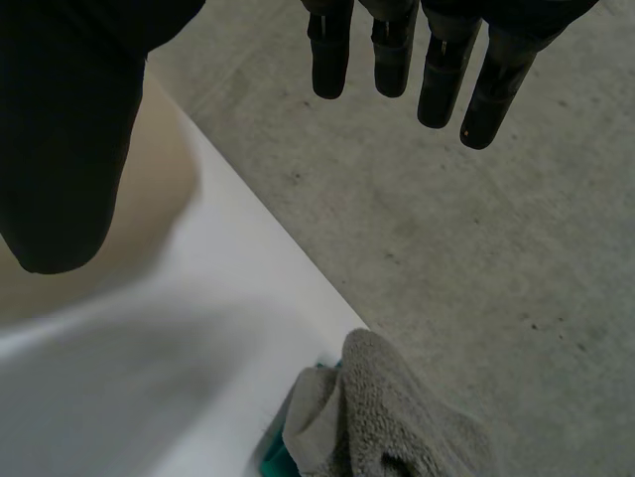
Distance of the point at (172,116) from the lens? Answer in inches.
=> I'd estimate 24.1 in.
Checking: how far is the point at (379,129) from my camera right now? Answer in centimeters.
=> Looks like 62.2 cm.
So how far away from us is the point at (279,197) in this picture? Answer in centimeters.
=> Roughly 67.3 cm.
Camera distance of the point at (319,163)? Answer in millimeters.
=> Roughly 650 mm from the viewpoint.
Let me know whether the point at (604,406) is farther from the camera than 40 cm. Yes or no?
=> Yes
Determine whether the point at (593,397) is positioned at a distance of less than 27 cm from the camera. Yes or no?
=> No
